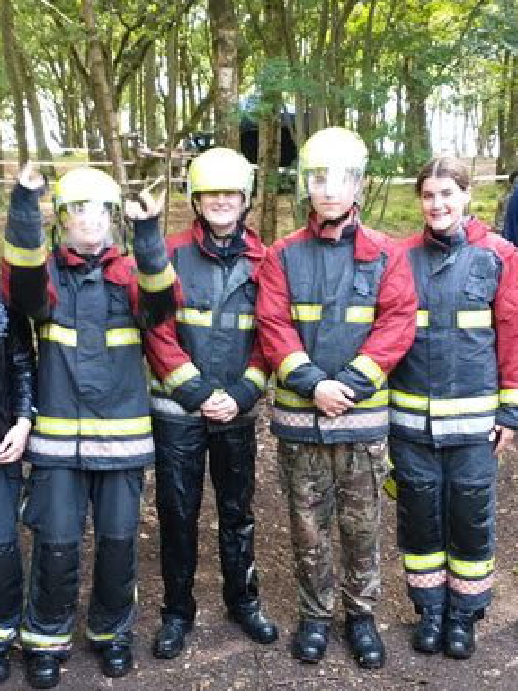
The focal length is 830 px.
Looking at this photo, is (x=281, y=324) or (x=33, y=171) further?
(x=281, y=324)

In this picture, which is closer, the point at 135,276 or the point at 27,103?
the point at 135,276

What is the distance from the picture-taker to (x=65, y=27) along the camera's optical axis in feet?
33.0

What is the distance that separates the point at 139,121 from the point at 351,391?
22.3 meters

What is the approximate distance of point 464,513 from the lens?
138 inches

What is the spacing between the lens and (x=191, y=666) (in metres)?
3.51

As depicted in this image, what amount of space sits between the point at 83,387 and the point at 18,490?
1.79 feet

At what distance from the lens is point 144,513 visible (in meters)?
5.01

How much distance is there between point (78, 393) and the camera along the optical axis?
3.25 metres

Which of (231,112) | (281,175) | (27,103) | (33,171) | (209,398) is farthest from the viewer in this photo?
(27,103)

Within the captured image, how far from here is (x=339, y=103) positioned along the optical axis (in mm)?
6755

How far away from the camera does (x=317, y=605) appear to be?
3.62m

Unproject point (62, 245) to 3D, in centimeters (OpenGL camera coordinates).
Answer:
(-77, 38, -326)

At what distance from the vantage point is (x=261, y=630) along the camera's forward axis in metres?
3.69

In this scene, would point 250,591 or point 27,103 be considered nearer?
point 250,591

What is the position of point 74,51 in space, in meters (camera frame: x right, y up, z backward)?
(-2.60, 4.14, -12.02)

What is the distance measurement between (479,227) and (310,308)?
31.2 inches

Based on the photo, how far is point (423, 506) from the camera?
139 inches

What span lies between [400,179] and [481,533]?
13.8 feet

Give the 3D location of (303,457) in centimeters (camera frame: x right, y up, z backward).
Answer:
(19, -47, -347)

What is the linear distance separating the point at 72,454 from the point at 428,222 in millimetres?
1736

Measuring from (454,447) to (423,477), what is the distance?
19 cm

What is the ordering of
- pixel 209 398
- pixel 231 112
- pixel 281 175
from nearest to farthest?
pixel 209 398
pixel 231 112
pixel 281 175
